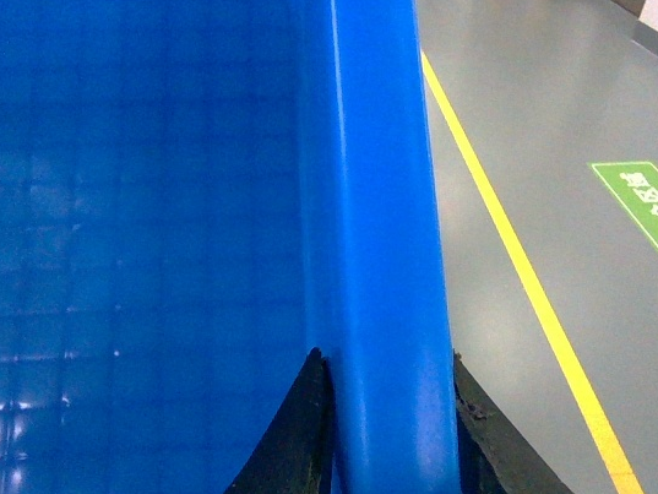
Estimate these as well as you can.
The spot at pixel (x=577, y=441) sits 1168 mm from the camera.
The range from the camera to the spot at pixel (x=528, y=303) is 1484 mm.
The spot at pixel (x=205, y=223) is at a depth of 234 mm.
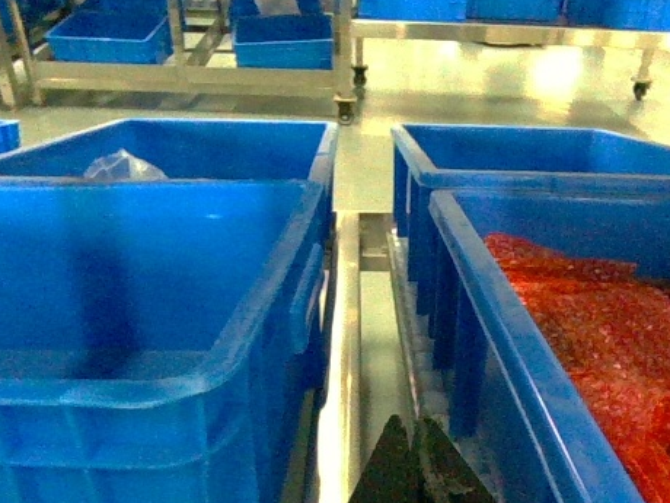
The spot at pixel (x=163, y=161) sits 980 mm from the camera.
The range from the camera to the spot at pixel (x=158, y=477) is 204 mm.
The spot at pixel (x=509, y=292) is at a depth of 295 mm.
